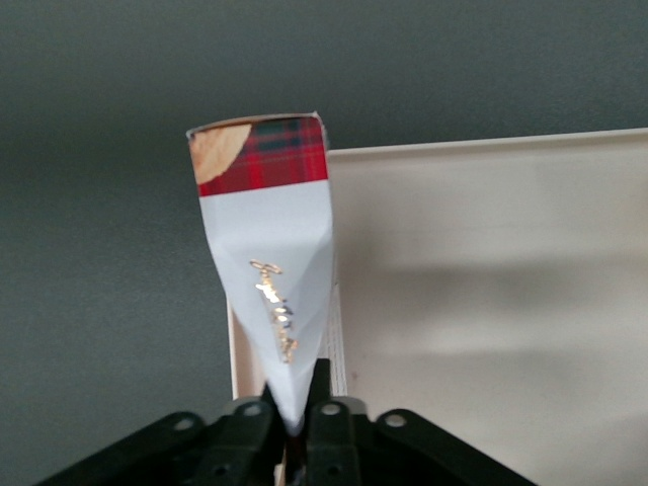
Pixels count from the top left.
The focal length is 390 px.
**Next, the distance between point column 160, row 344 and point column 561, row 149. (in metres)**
Roughly 0.263 m.

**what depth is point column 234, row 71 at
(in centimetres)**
Close to 23.8 cm.

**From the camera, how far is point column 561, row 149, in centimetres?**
It's 22.7 cm away.

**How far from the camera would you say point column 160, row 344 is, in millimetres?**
It's about 235 mm away.

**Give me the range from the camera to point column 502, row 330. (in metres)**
0.225 m from the camera.

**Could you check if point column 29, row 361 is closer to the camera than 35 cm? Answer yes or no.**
yes

